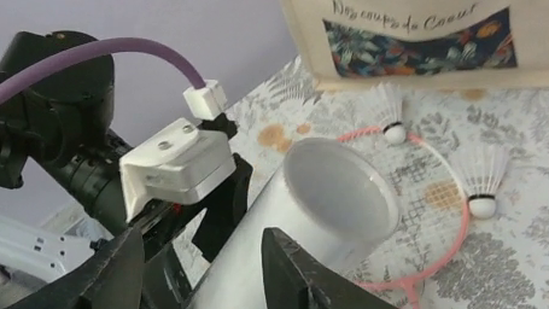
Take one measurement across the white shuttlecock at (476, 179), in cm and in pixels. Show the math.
Physical span ≈ 7.4 cm
Opposite edges: (469, 206), (485, 145)
Apparent span = √((485 − 469)² + (206 − 145)²) = 63 px
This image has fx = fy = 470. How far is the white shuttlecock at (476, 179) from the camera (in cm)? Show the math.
Depth = focal length × physical span ÷ apparent span = 470 × 7.4 ÷ 63 = 55.2 cm
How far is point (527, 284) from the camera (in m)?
0.48
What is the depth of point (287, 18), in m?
0.66
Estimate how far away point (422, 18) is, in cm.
50.6
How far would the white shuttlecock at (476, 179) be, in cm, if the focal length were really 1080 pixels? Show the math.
Depth = focal length × physical span ÷ apparent span = 1080 × 7.4 ÷ 63 = 126.9 cm
